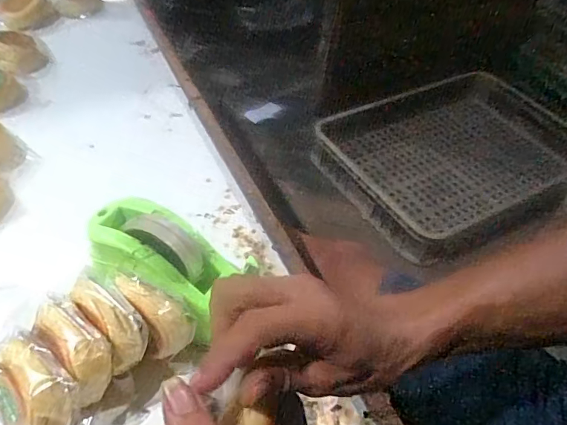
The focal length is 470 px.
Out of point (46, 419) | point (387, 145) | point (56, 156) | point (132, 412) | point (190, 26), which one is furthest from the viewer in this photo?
point (190, 26)

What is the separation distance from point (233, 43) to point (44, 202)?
92.6 cm

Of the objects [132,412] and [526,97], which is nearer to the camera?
[132,412]

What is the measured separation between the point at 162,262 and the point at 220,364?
0.229 meters

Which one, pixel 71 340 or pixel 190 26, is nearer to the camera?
pixel 71 340

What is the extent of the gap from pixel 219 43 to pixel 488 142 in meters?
0.813

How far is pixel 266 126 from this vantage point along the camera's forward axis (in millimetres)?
1195

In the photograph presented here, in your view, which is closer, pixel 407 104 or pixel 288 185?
pixel 288 185

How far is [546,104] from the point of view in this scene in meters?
1.190

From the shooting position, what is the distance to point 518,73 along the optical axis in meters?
1.211

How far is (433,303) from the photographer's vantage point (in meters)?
0.314

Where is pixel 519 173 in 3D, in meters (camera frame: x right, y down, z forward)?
(0.568, -0.092, 1.136)

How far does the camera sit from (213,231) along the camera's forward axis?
0.595 metres

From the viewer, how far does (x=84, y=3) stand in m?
0.939

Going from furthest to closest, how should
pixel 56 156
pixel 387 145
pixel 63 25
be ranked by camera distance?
pixel 387 145
pixel 63 25
pixel 56 156

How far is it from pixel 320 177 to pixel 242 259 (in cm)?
54.5

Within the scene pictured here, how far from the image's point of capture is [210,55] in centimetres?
142.1

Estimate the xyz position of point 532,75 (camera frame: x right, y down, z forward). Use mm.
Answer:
(625, -342, 1193)

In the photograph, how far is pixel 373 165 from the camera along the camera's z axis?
3.704 ft

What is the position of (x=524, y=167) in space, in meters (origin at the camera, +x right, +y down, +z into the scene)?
(0.584, -0.109, 1.142)

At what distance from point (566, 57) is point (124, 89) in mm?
1005

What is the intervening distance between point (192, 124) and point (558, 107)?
3.078ft

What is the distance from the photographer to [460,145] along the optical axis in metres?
1.211
